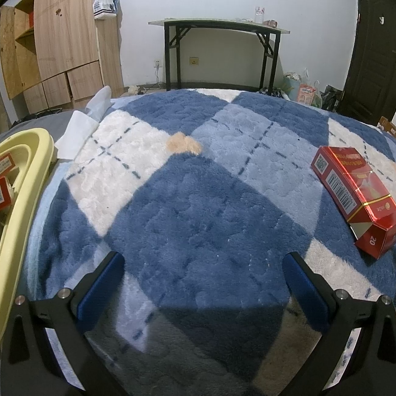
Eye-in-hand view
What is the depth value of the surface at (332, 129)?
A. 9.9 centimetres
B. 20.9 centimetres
B
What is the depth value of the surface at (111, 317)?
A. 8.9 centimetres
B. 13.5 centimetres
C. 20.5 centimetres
A
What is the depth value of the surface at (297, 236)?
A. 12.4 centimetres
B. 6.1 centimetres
A
